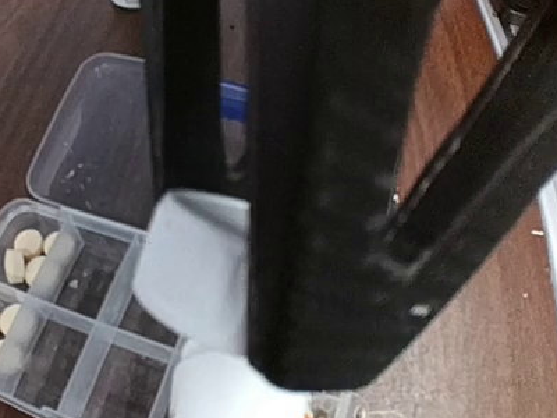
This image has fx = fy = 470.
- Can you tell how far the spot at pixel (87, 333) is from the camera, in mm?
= 140
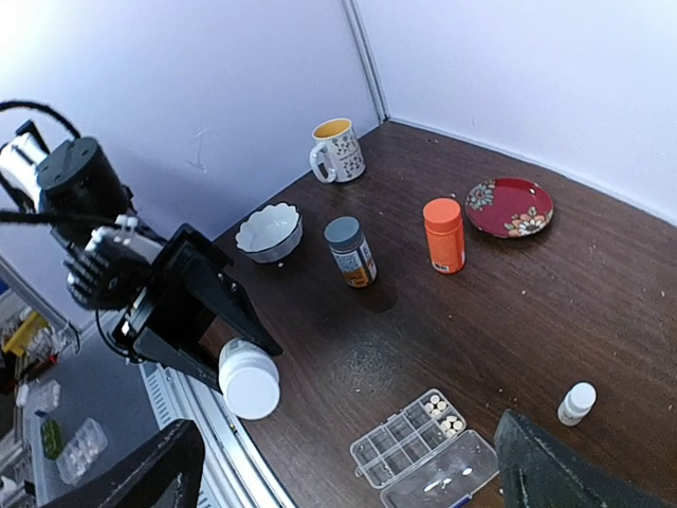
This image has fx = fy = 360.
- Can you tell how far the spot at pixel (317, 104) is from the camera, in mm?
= 871
